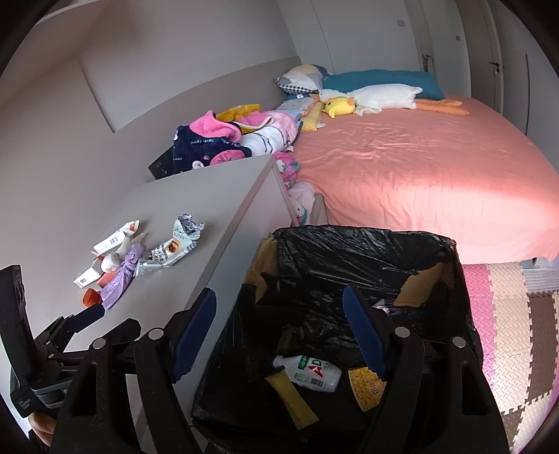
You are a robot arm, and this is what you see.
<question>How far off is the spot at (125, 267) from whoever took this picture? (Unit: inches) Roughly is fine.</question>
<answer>approximately 11 in</answer>
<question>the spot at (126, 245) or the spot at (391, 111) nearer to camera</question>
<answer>the spot at (126, 245)</answer>
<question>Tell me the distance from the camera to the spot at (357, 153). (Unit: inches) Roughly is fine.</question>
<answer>approximately 33 in</answer>
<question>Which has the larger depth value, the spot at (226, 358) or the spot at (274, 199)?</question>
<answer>the spot at (274, 199)</answer>
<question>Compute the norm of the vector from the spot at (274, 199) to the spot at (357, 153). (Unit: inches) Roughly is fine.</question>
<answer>approximately 24 in</answer>
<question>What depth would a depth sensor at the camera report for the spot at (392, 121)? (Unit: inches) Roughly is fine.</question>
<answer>approximately 39 in</answer>
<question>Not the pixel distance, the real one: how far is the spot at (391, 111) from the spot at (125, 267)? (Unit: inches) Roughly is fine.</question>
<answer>approximately 60 in</answer>
